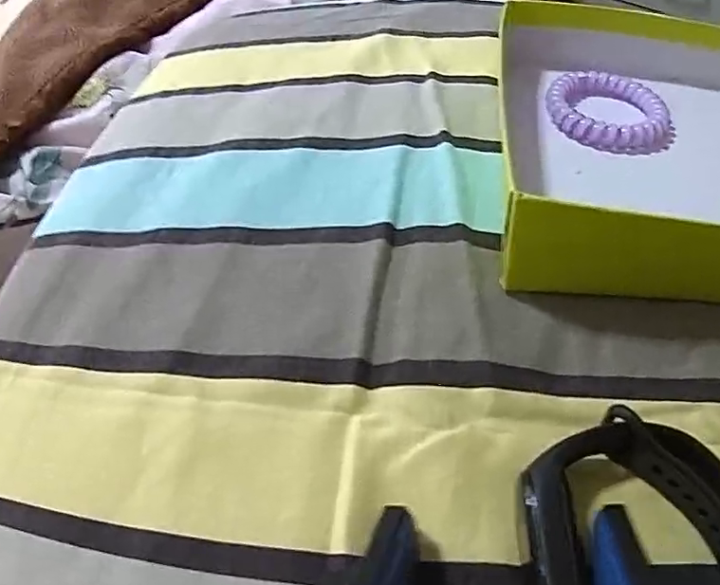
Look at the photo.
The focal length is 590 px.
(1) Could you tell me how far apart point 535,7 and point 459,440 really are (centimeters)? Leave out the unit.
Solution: 20
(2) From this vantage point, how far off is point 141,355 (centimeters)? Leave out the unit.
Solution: 17
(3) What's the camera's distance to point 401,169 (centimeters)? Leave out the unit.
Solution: 21
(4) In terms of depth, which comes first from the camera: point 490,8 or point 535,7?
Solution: point 535,7
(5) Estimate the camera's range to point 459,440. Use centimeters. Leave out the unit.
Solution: 13
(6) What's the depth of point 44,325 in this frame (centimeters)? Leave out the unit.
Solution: 18
